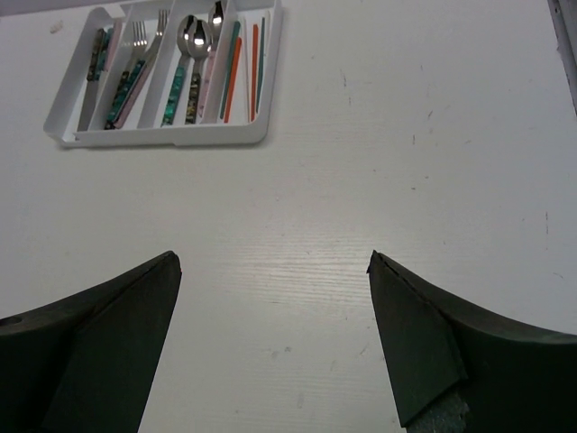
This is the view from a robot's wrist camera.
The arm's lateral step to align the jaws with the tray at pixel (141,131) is 0.20 m to the left.
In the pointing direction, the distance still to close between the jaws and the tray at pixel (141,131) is 0.32 m.
